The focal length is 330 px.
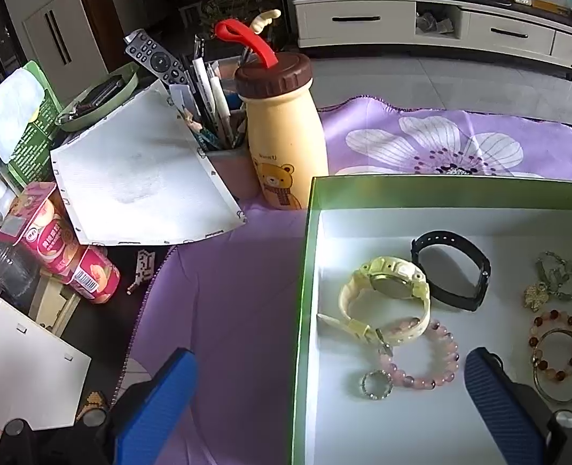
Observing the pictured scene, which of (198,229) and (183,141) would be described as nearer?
(198,229)

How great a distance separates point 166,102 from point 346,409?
1.078 feet

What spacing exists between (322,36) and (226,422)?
172.1 cm

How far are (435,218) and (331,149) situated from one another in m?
0.165

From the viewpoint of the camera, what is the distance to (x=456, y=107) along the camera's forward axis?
116.9 cm

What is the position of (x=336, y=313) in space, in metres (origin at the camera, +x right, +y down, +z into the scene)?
(0.037, 0.061, 0.241)

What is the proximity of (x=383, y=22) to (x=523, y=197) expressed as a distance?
1563 millimetres

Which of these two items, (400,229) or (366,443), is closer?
(366,443)

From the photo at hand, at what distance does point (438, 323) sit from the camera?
0.215 m

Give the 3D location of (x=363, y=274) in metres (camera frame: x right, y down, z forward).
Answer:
(0.055, 0.030, 0.229)

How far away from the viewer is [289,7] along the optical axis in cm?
139.5

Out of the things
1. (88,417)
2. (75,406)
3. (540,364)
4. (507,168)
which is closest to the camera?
(88,417)

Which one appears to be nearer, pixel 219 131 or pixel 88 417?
pixel 88 417

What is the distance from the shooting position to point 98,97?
1.129ft

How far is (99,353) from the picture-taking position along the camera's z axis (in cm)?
26.4

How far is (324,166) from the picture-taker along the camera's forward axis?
302mm

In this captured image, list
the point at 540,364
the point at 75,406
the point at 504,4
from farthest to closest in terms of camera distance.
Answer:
the point at 504,4 > the point at 75,406 > the point at 540,364

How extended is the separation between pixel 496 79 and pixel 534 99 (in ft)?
0.739

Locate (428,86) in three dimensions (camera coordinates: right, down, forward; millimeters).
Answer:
(627, -682, 1297)

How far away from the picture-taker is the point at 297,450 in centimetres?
13.3

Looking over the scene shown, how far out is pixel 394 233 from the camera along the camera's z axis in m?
0.270

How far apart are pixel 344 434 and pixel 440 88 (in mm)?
1499

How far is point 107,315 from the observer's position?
0.289 meters
